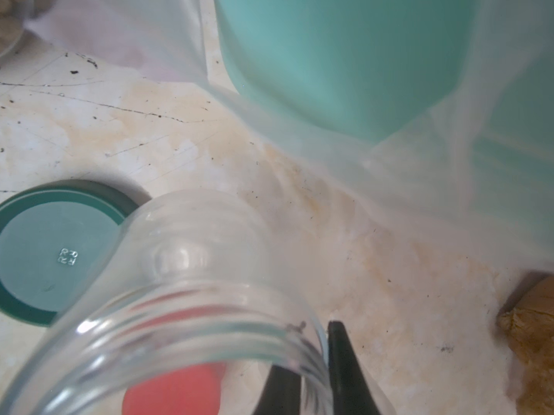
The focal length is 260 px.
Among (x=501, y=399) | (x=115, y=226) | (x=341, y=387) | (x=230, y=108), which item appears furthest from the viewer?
(x=501, y=399)

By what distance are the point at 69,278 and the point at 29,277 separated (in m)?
0.019

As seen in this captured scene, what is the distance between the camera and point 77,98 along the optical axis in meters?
0.178

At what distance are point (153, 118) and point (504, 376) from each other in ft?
1.633

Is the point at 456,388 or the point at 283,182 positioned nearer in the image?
the point at 283,182

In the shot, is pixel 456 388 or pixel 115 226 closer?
pixel 115 226

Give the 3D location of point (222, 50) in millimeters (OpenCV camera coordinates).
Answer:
(-38, -104, 188)

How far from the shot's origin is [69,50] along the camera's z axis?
0.174 metres

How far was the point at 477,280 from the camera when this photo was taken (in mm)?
283

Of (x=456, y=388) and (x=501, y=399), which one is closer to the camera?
(x=456, y=388)

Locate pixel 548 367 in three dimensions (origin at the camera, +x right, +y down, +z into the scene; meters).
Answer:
(0.262, 0.145, 0.221)

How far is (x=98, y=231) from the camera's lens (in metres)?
0.175

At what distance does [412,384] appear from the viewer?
28.2cm

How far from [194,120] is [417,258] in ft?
0.795

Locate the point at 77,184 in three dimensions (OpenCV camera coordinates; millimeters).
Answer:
(-120, -14, 176)

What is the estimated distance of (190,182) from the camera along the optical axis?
19.9cm

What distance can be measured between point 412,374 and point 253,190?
0.265 metres

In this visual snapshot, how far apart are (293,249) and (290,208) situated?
3.4 cm

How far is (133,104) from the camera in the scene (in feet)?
0.606

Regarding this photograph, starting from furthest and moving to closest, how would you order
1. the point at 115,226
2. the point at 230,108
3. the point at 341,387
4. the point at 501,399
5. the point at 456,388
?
the point at 501,399 → the point at 456,388 → the point at 230,108 → the point at 115,226 → the point at 341,387

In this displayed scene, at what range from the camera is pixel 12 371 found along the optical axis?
0.632 ft

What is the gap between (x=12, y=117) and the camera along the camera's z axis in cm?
17.3

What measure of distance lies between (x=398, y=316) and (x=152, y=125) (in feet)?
0.909
